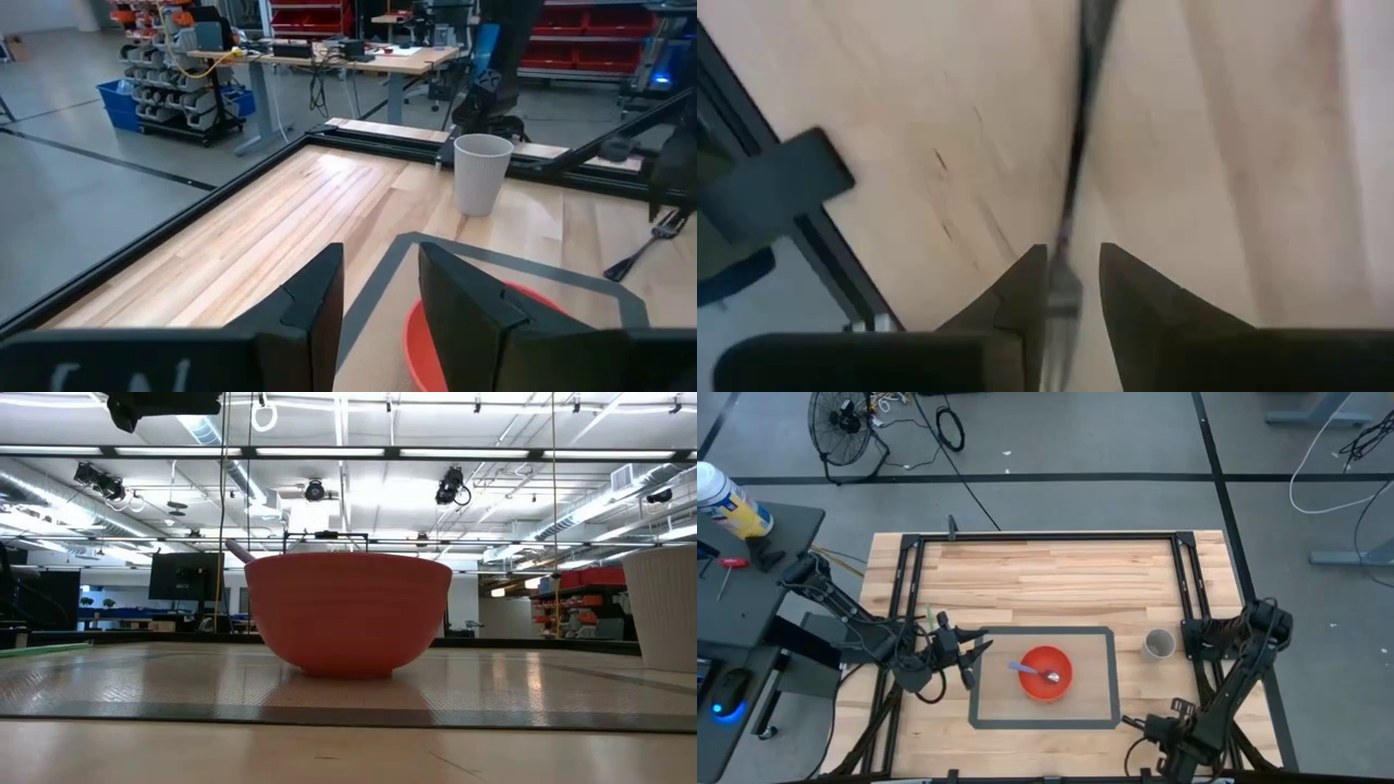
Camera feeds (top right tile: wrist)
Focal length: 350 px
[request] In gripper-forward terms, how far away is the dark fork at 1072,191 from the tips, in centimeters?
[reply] 3.0 centimeters
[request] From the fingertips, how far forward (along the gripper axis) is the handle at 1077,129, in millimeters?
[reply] 30 millimeters
